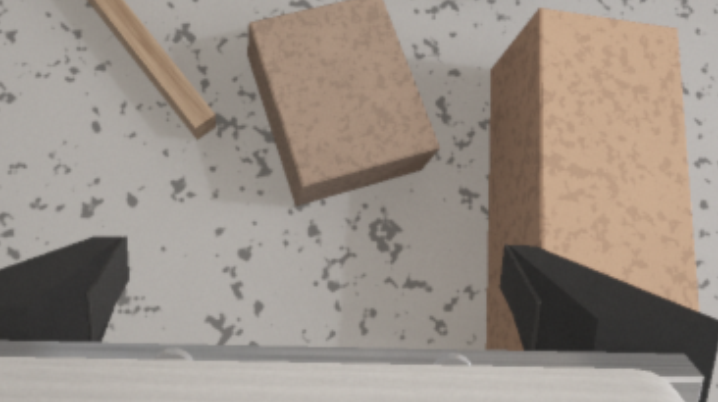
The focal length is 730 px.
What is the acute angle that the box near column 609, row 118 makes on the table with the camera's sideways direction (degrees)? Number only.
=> 86
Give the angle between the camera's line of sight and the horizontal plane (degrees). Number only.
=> 72
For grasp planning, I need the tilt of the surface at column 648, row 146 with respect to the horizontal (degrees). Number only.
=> 0
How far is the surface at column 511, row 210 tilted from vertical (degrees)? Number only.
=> 0
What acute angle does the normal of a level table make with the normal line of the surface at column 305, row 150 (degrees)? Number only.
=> 1
